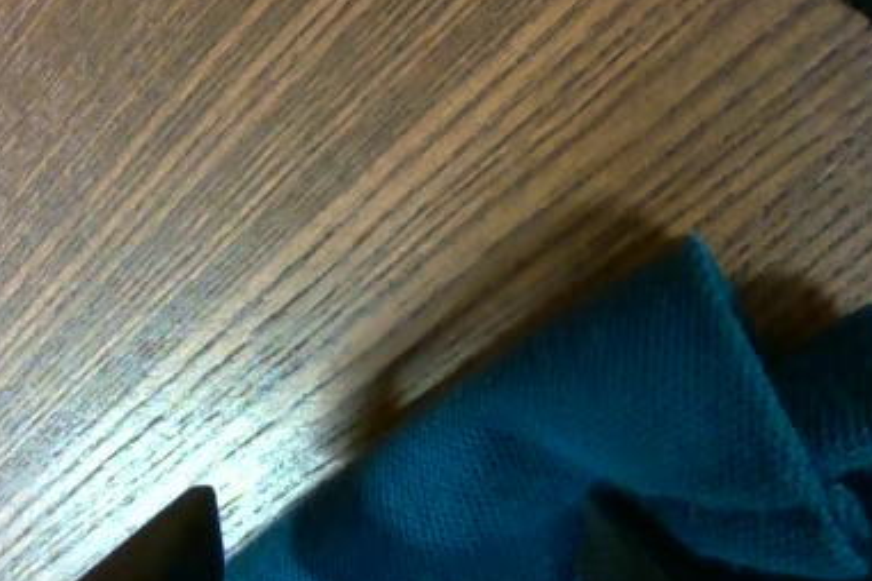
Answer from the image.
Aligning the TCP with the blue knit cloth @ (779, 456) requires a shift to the right.
